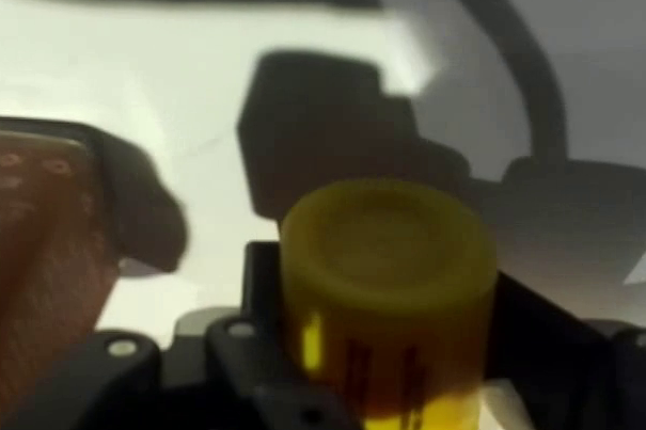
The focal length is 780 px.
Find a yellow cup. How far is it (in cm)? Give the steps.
Pixel: (395, 252)
Edge pixels: (287, 316), (489, 326)
Apparent span = sqrt((489 - 287)**2 + (326 - 316)**2) = 202 px
Physical span ~ 3.5 cm
Distance = focal length * physical span / apparent span = 780 * 3.5 / 202 = 13.5 cm
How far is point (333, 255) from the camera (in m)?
0.142
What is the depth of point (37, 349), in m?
0.153
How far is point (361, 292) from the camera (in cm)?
13.2
